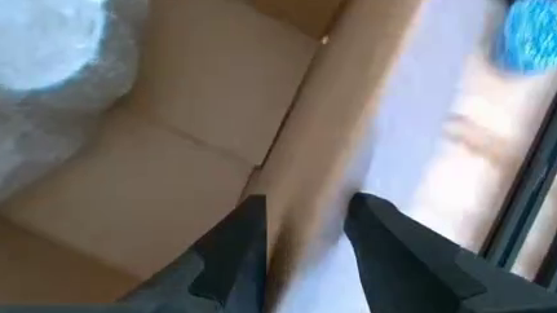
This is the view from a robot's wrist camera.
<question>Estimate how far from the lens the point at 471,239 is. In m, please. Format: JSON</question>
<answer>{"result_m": 0.371}</answer>
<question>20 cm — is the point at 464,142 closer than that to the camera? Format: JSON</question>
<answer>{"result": false}</answer>
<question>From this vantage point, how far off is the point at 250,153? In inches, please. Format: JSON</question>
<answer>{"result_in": 13.6}</answer>
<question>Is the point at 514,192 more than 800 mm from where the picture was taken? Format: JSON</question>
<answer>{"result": false}</answer>
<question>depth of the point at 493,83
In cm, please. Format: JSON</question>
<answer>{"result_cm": 37.8}</answer>
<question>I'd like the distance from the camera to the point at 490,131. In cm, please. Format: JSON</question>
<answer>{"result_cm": 37.6}</answer>
